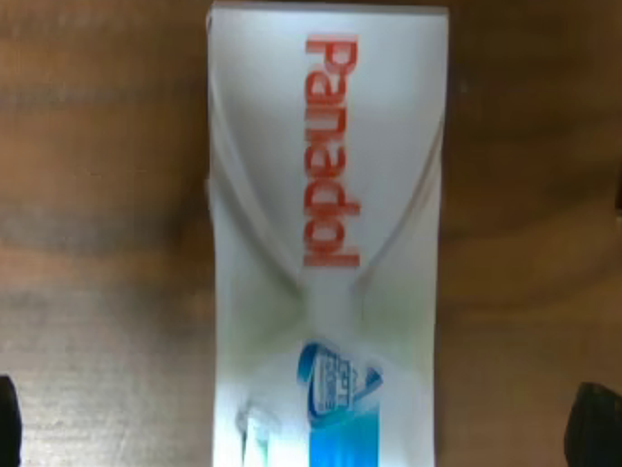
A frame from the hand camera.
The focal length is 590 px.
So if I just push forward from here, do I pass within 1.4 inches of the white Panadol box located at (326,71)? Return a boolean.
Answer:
false
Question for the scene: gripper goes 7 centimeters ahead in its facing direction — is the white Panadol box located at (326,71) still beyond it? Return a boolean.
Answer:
false
